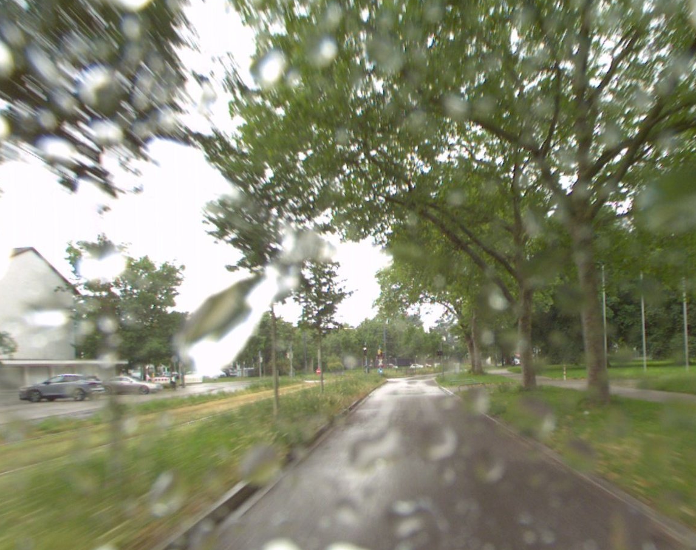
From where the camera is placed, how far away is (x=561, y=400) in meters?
16.9

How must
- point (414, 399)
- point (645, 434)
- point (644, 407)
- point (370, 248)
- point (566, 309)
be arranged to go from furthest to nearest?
point (566, 309) → point (370, 248) → point (414, 399) → point (644, 407) → point (645, 434)

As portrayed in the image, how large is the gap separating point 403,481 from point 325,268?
13.2 meters

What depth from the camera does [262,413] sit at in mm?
13090

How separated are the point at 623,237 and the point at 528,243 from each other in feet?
15.8

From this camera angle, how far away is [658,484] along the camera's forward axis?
604cm

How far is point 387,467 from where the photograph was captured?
27.6 feet

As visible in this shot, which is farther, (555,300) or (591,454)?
(555,300)

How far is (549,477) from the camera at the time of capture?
24.0ft

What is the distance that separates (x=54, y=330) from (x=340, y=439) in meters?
47.6

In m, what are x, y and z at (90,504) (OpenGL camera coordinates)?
(-2.30, -2.05, -5.30)

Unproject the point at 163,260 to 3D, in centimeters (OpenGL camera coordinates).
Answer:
(-1698, 112, -5796)

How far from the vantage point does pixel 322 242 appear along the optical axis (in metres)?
14.2

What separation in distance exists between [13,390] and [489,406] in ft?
107

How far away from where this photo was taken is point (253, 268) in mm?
13772

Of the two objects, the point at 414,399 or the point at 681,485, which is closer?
the point at 681,485

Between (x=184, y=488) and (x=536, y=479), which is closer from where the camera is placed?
(x=184, y=488)

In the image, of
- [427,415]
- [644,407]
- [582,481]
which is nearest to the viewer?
[582,481]

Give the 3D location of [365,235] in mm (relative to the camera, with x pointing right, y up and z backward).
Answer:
(762, 1348, -21497)

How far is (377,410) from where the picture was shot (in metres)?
19.0

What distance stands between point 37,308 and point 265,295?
43.3 metres

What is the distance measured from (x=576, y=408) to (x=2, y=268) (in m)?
45.5

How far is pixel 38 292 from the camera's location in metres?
50.8
